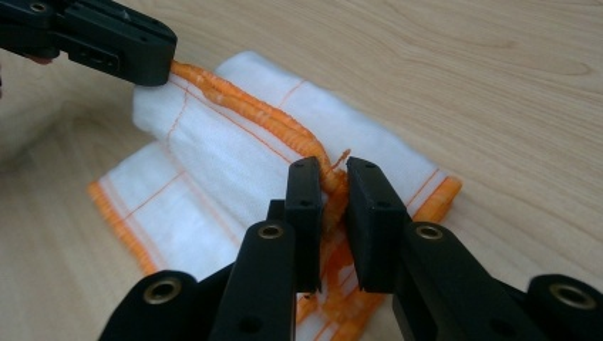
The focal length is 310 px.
Which is further off, the spot at column 543, row 57 or the spot at column 516, row 199? Answer in JSON.

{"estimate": "spot at column 543, row 57"}

Which is further off, the spot at column 381, row 208 or the cloth near column 235, row 155? Answer in JSON.

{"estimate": "cloth near column 235, row 155"}

Which is further off, the spot at column 209, row 108 or the spot at column 305, row 230? Answer in JSON.

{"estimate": "spot at column 209, row 108"}

Which is further off, the spot at column 502, row 64 or the spot at column 411, row 291? Answer in JSON.

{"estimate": "spot at column 502, row 64"}

need distance the cloth near column 235, row 155 to the spot at column 543, row 57
Give it in centimeters. Answer in JSON.

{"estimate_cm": 19.0}

Work out how far the spot at column 305, row 230 is from the spot at column 381, row 208. Give it in centimeters. Answer in JSON.

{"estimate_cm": 1.9}

Based on this photo, what's the distance between the spot at column 502, row 64 and the spot at column 209, row 108? Give it in centimeters. Answer in JSON.

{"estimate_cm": 17.2}

